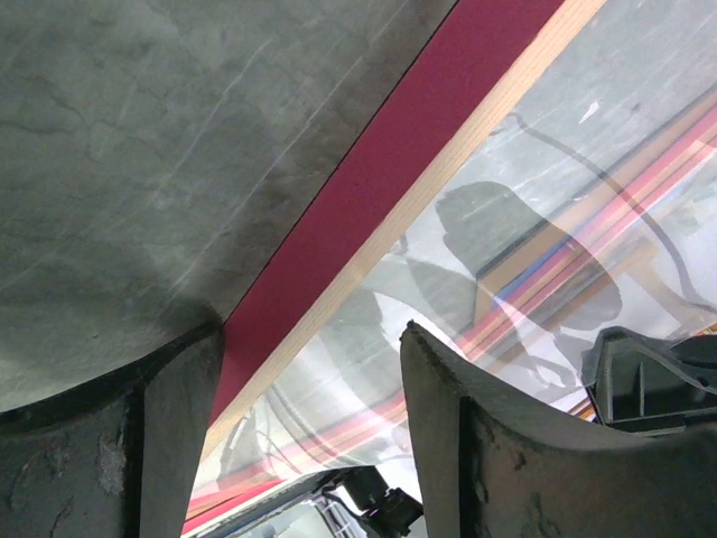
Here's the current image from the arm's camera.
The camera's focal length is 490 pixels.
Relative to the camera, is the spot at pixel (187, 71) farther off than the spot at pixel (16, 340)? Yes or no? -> no
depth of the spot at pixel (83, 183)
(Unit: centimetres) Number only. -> 7.9
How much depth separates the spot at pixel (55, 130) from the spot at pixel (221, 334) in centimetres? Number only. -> 7.6
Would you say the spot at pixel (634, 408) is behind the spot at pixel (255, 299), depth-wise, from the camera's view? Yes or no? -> yes
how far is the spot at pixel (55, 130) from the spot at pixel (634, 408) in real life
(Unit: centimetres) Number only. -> 40.0
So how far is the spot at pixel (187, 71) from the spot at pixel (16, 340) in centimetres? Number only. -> 6.8
